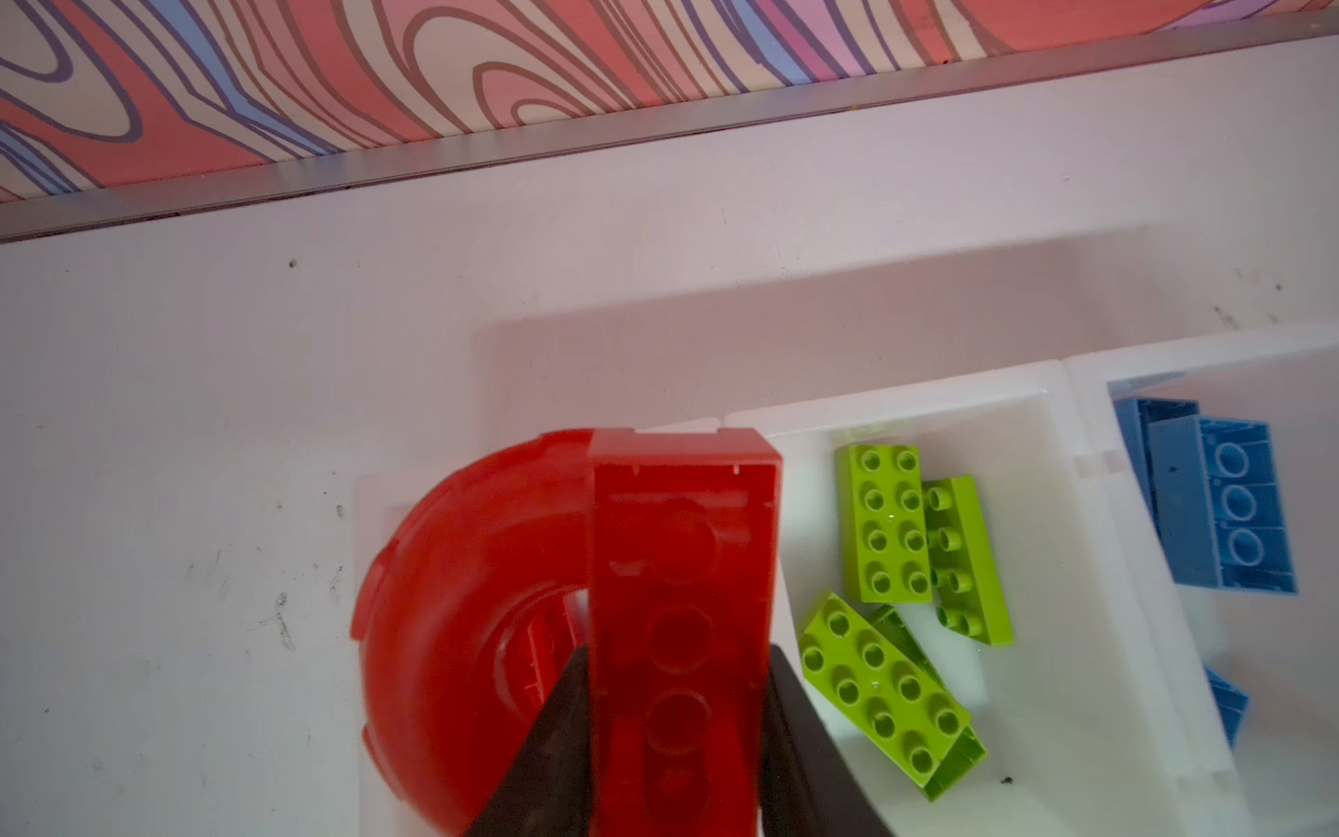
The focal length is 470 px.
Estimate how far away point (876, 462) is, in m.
0.210
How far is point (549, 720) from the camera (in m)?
0.073
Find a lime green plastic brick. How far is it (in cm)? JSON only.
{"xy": [881, 503], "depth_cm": 20.6}
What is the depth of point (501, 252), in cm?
25.6
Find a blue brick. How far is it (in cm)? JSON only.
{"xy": [1215, 483], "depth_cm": 19.3}
